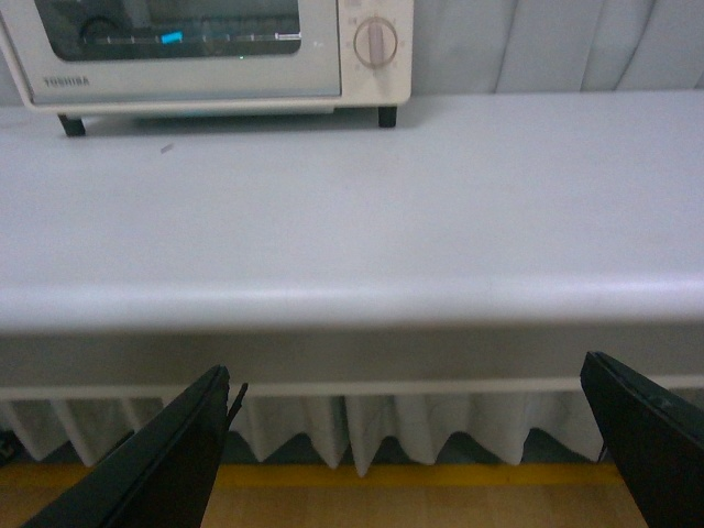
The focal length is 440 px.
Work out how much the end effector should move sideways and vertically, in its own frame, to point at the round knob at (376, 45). right by 1.4 centimeters, up by 4.6 centimeters
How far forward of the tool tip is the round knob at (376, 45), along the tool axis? ~40.4 centimeters
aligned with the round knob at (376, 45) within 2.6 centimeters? no
